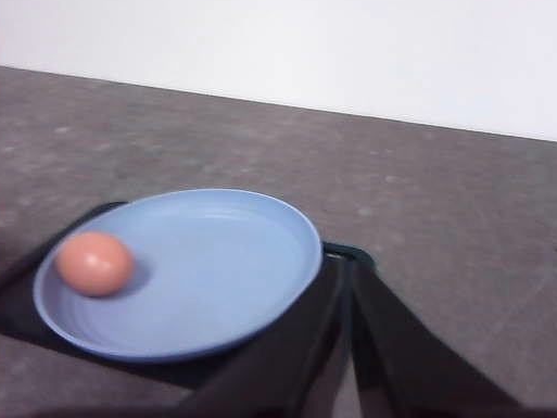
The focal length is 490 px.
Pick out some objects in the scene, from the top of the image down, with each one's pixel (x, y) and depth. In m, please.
orange ball: [91, 263], 0.341 m
blue plate: [214, 268], 0.390 m

